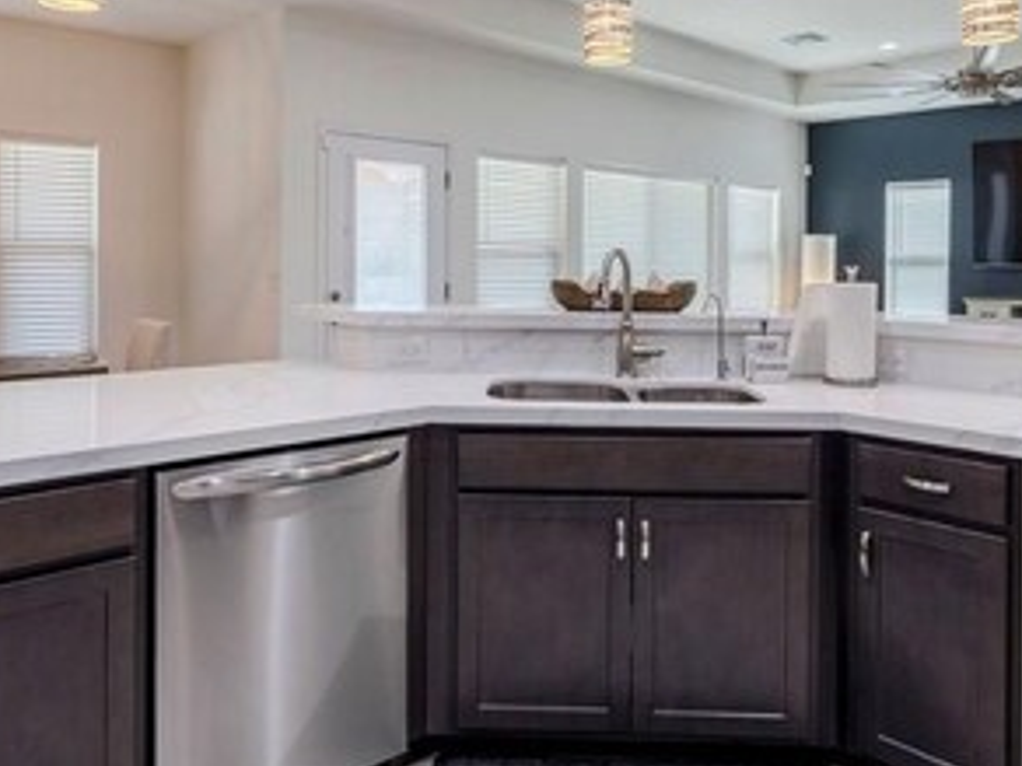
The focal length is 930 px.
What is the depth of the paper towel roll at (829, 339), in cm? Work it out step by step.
Endpoints: (837, 281), (837, 384)
Physical span ≈ 30.5 cm
Span in the image = 384 − 281 = 103 px
Distance = focal length × physical span ÷ span in the image = 930 × 30.5 ÷ 103 = 275.4 cm
